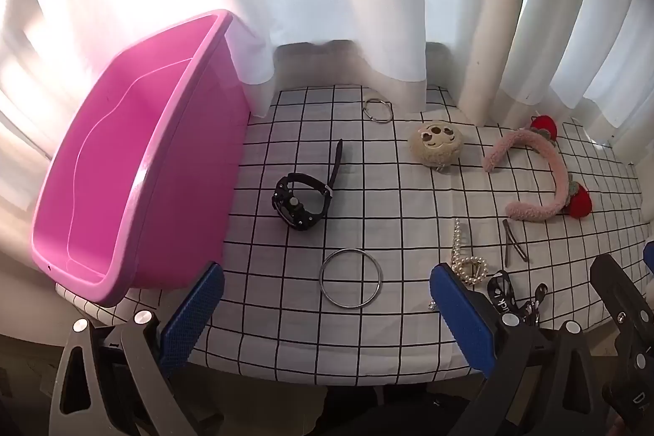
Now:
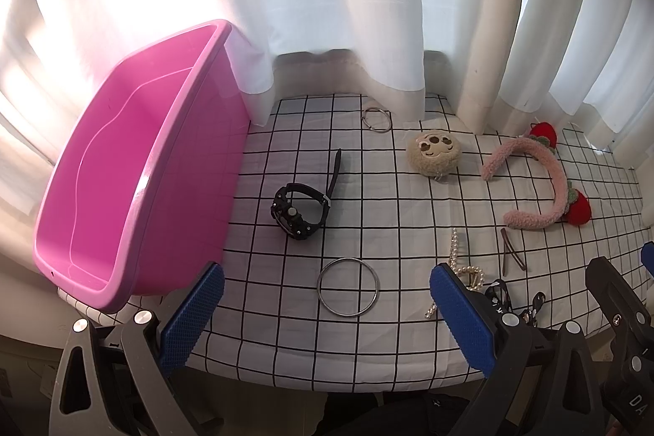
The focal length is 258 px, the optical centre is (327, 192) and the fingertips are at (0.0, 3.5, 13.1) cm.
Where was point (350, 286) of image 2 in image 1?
[353, 278]
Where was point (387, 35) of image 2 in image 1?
[390, 27]
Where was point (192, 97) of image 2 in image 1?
[191, 87]
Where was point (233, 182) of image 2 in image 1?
[233, 173]
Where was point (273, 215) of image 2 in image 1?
[275, 206]
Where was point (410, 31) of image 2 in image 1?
[412, 23]
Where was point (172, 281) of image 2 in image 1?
[172, 274]
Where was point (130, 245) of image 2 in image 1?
[128, 238]
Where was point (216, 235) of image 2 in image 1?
[216, 227]
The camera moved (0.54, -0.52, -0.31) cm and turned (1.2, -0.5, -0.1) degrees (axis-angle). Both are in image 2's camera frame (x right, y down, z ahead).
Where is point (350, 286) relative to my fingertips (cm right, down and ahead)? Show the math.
Match in image 1: (353, 278)
Lens distortion: small
Without the rotation = (353, 278) rotated by (-1.2, 0.5, 0.1) degrees = (355, 284)
Disparity in x = 355 - 350 = 5 px, too small to triangulate
Depth ≈ 29.2 cm
Right of the camera ≈ 2.8 cm
Down from the camera ≈ 11.3 cm
Offset = (right, down, depth) - fingertips = (2.8, 11.3, 29.2) - (0.0, 3.5, 13.1) = (2.8, 7.8, 16.1) cm
If I closed now, would that point be between the fingertips? no
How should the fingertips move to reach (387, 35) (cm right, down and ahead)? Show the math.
Match in image 1: (390, 27)
Lens distortion: too large to triangulate
Depth ≈ 26.0 cm
Right of the camera ≈ 7.2 cm
Down from the camera ≈ -18.6 cm
Offset = (right, down, depth) - fingertips = (7.2, -18.6, 26.0) - (0.0, 3.5, 13.1) = (7.2, -22.1, 12.9) cm
If I closed now, would that point be between the fingertips? no
